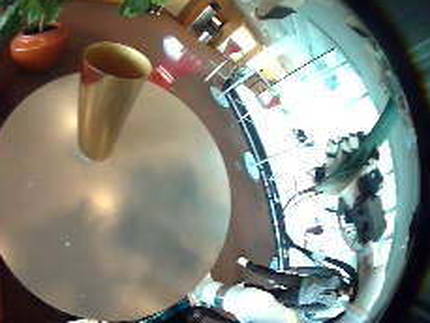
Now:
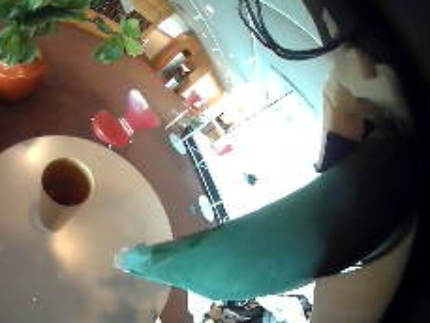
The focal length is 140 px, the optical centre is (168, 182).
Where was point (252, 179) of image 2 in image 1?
[301, 135]
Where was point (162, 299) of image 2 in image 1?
[215, 251]
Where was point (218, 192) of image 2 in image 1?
[264, 149]
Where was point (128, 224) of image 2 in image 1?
[180, 159]
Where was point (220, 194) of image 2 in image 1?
[266, 151]
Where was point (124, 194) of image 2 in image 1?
[174, 128]
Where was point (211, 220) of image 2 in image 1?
[256, 179]
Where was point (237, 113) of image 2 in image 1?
[280, 67]
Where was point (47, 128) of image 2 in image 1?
hidden
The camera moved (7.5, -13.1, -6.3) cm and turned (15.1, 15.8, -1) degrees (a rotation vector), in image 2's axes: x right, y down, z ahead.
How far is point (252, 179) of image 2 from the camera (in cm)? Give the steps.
Match in image 1: (301, 135)
Lens distortion: too large to triangulate
Depth ≈ 236.2 cm
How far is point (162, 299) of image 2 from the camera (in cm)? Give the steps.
Match in image 1: (215, 251)
Lens distortion: too large to triangulate
Depth ≈ 51.2 cm
